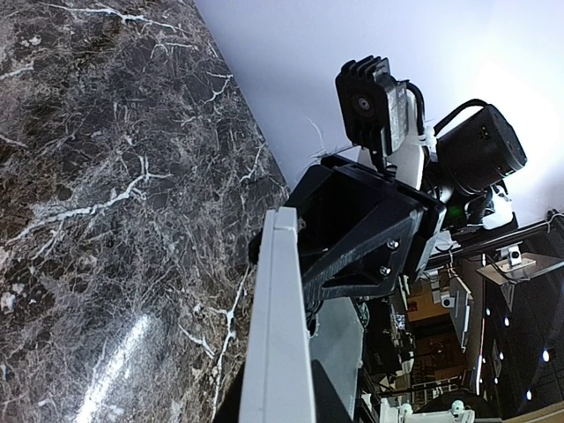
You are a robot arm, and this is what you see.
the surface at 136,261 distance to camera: 29 cm.
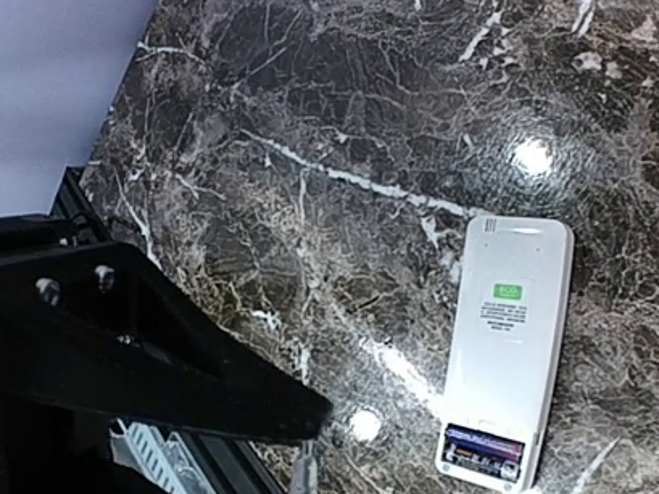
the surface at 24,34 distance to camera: 53 cm.
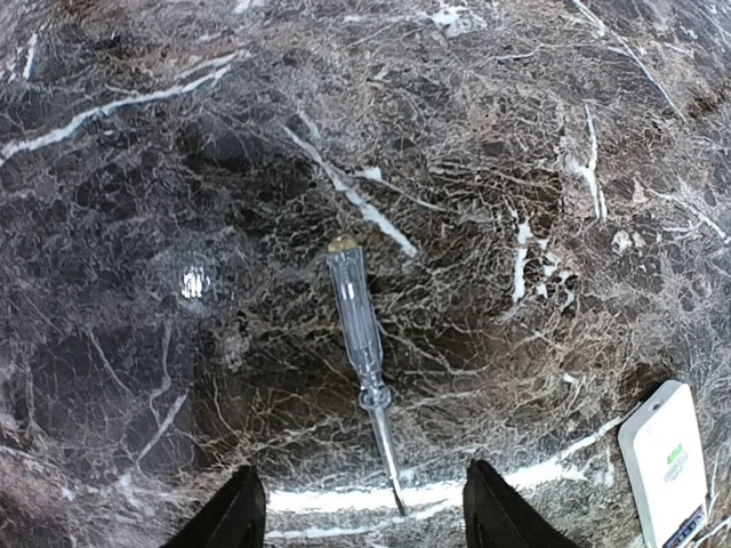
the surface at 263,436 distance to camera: 16 cm.
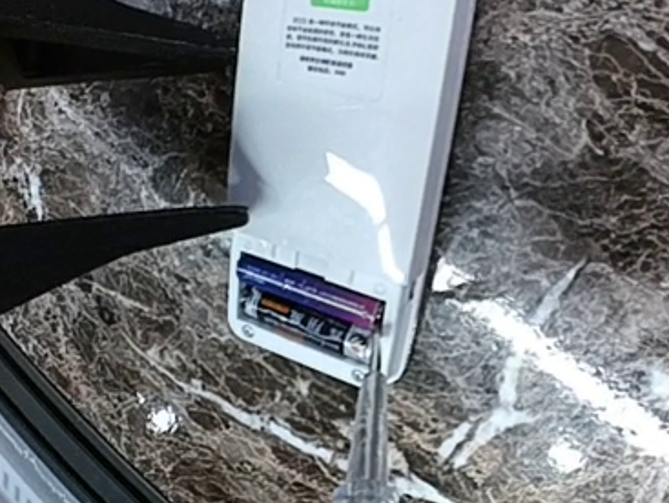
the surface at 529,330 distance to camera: 15 cm.
